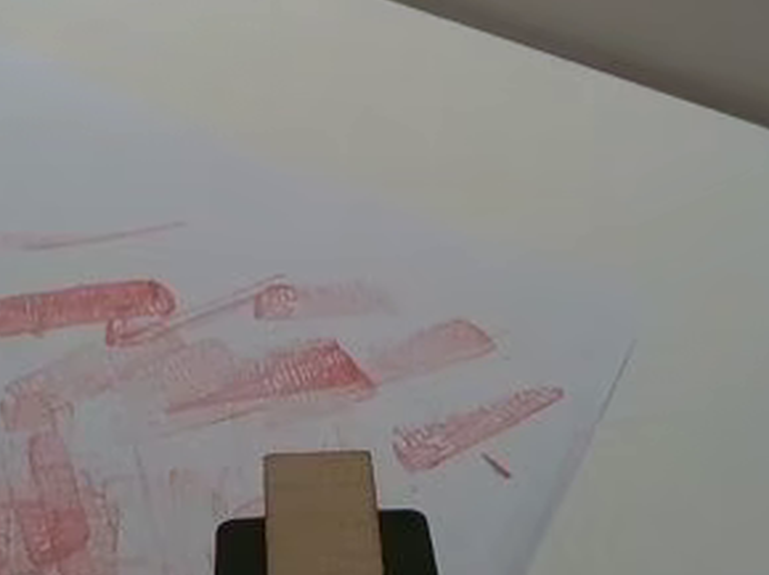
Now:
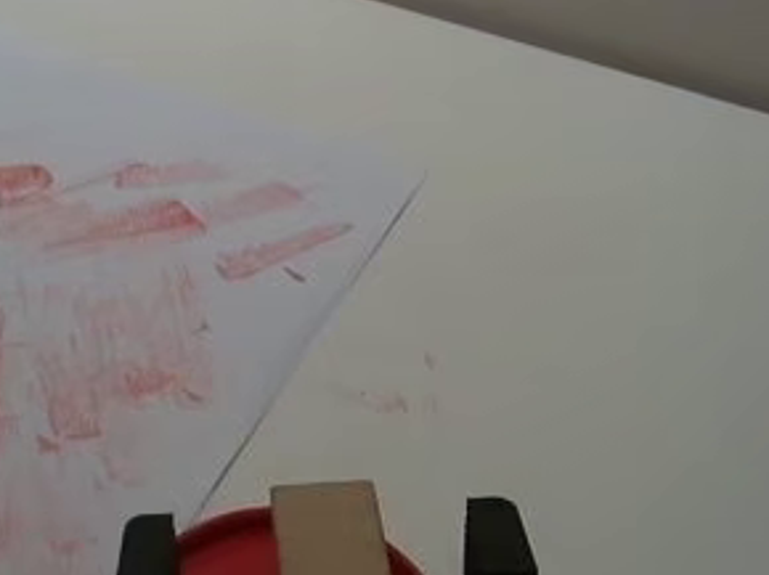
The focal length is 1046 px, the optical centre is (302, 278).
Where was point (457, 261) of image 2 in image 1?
[701, 449]
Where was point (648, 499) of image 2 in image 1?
out of view
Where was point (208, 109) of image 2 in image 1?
[366, 209]
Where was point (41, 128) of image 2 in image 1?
[160, 229]
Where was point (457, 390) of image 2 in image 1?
out of view
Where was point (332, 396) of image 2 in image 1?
out of view
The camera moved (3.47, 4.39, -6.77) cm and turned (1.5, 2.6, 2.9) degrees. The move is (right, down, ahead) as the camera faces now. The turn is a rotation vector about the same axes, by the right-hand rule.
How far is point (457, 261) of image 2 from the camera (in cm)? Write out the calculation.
Match in image 1: (701, 449)
Lens distortion: small
Corrected for the turn = (701, 449) rotated by (-1.5, -2.6, -2.9) degrees = (658, 455)
Parallax in x = 658 - 457 = 201 px
Pixels from centre = 658 - 302 = 356 px
Depth = (focal length * move right - pixels from centre * move ahead) / parallax = (1046 * 3.47 - 356 * (-6.77)) / 201 = (3629.62 - (-2410.12)) / 201 = 6039.74 / 201 = 30.0 cm
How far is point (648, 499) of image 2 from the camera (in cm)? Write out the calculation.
Match in image 1: out of view, so can't triangulate
Depth: about 24.2 cm
